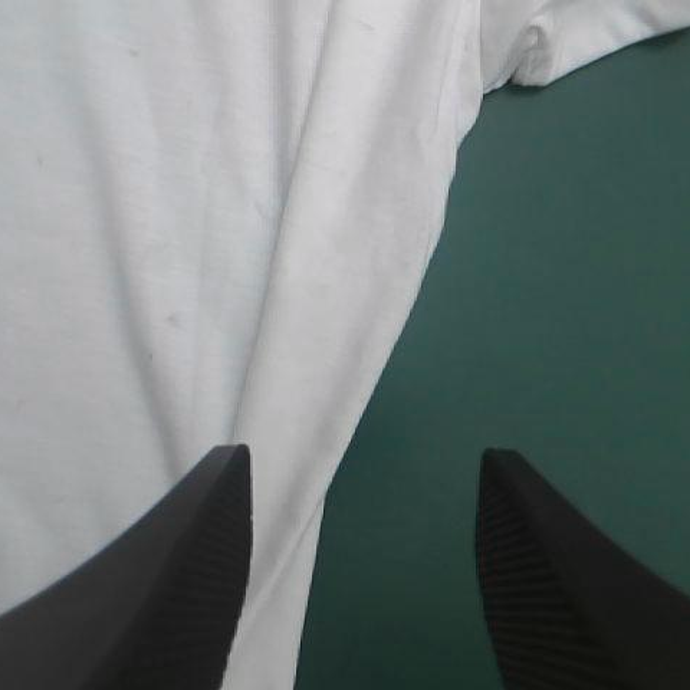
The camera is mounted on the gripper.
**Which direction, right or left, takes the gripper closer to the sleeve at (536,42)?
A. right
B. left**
A. right

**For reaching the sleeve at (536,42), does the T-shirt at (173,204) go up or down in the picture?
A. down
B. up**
B. up

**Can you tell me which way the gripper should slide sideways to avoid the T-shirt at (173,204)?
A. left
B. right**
B. right

